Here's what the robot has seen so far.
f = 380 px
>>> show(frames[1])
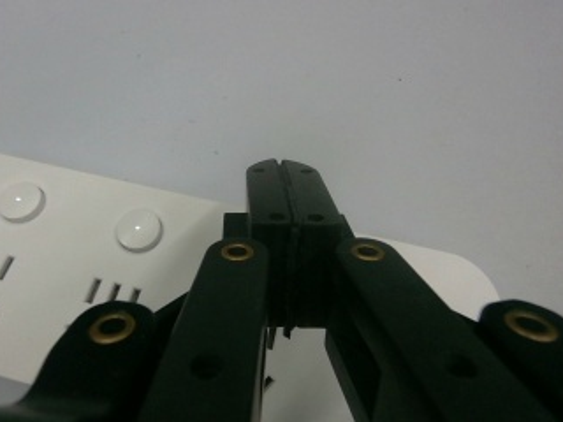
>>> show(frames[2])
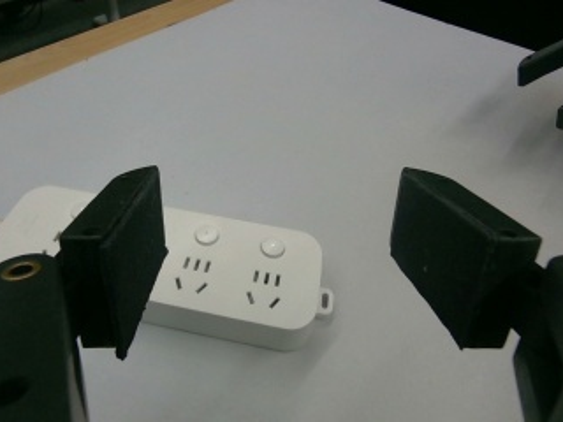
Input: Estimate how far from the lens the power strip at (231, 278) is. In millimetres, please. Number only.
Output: 221
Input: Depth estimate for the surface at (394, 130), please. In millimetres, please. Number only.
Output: 379
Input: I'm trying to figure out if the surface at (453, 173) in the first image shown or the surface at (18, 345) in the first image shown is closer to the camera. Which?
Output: surface at (18, 345) in the first image shown
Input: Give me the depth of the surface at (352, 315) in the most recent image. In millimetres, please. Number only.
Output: 248
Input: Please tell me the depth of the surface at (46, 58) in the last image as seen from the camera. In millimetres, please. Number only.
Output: 438
